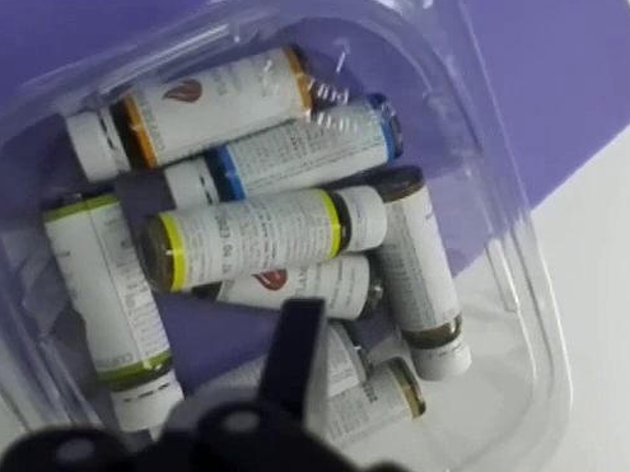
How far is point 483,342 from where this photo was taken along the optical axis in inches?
14.52

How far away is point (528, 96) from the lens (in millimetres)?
348

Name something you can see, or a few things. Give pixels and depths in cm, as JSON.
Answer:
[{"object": "container", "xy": [535, 369], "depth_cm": 37.8}]

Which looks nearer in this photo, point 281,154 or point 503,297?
point 281,154

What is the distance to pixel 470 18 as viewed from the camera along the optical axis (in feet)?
1.103

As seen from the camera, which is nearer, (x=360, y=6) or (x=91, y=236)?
(x=91, y=236)

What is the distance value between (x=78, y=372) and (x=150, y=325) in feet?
0.145

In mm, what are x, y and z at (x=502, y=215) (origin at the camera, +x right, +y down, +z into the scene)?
(73, -8, 357)

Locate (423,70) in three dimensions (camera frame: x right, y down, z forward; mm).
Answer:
(40, -60, 337)

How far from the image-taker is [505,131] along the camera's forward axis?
13.76 inches

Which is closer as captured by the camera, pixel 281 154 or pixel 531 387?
pixel 281 154

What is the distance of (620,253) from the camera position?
1.229 feet

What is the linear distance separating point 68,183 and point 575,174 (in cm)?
18.9

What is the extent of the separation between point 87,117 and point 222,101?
0.133ft

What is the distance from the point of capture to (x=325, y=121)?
1.015 ft

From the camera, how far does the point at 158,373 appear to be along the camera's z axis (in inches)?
12.25

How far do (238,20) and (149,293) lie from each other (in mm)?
96

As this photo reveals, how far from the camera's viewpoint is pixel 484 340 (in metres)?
0.369
